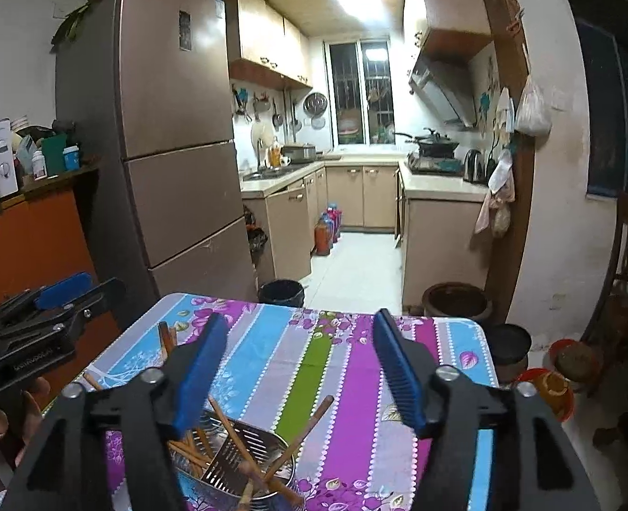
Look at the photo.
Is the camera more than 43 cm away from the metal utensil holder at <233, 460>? No
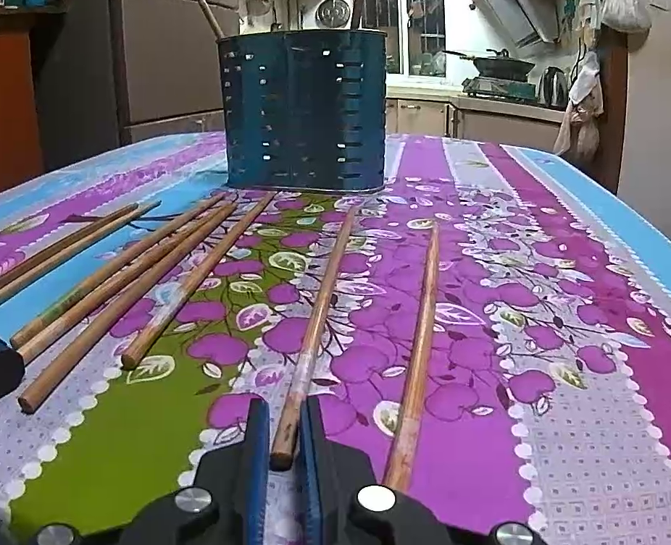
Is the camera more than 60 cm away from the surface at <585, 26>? Yes
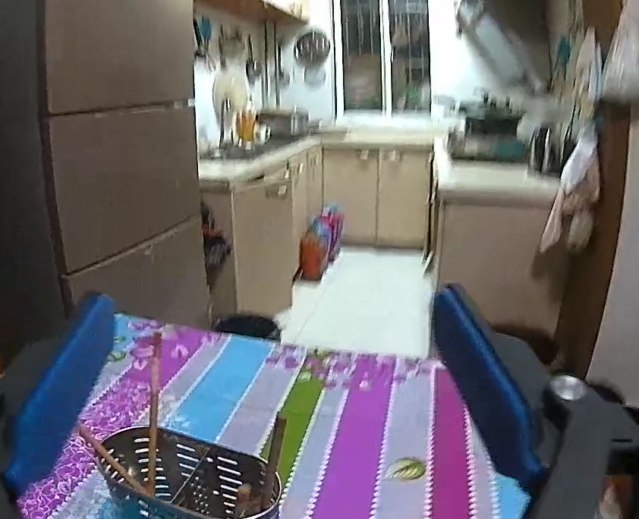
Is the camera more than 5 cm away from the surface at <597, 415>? Yes
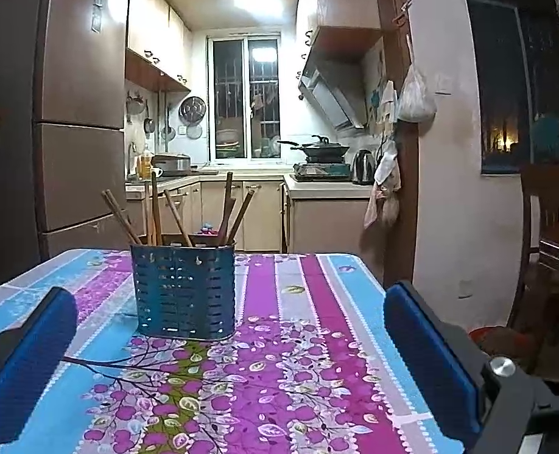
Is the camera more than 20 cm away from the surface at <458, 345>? No
